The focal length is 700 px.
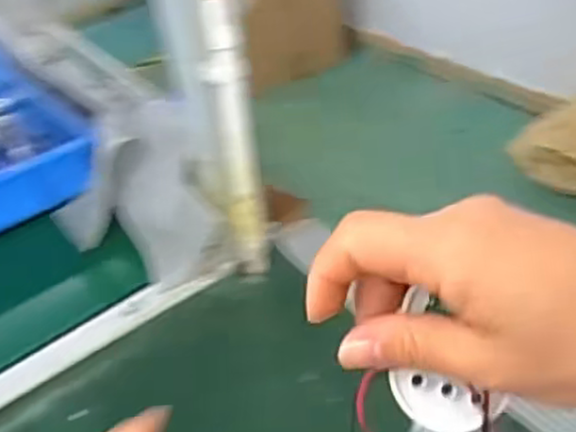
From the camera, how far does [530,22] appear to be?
2.567 meters

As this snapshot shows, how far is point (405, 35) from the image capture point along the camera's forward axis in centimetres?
276.3

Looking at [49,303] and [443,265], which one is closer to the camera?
[443,265]

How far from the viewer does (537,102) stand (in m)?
2.230

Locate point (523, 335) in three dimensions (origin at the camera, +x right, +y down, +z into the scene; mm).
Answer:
(74, 37, 219)

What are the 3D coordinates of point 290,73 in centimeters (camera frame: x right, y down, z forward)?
(1.0, -50.9, 250.2)

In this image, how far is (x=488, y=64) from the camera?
274.3 cm

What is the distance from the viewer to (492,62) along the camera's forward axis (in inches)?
107.79

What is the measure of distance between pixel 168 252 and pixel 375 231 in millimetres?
523

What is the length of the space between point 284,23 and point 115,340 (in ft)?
6.304

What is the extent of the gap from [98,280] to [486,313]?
27.58 inches

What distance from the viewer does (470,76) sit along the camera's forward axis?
2.306 metres

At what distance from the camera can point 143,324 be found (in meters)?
0.679

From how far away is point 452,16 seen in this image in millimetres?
2663

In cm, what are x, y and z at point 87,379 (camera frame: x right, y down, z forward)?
(-18.1, 14.7, 63.2)

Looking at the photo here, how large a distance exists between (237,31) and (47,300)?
0.434 m

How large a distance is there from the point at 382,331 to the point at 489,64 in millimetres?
2675

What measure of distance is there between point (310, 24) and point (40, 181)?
176.9cm

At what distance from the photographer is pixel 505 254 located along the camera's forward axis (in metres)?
0.223
